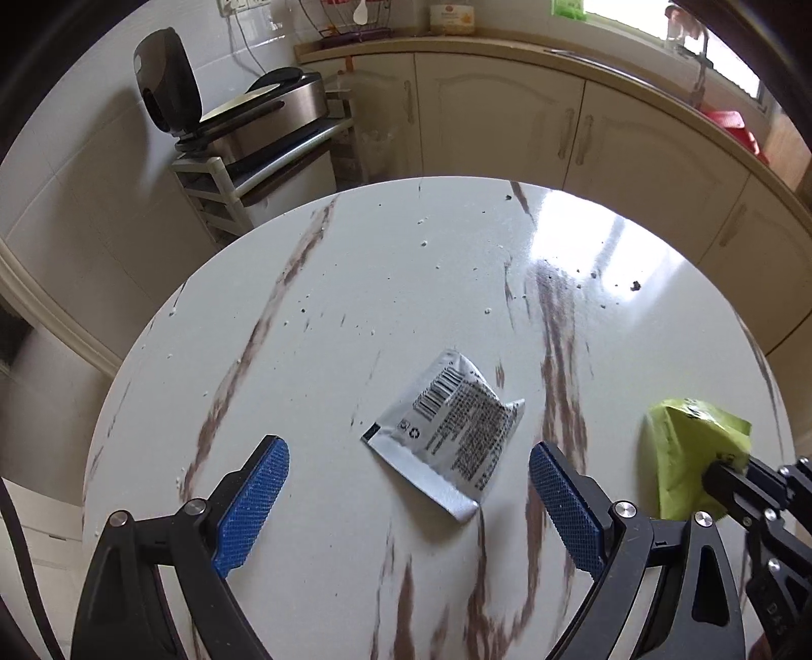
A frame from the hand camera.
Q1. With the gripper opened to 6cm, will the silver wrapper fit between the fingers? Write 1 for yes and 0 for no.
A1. 1

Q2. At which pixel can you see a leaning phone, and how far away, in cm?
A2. I can't spot any leaning phone.

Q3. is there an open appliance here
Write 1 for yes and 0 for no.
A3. 1

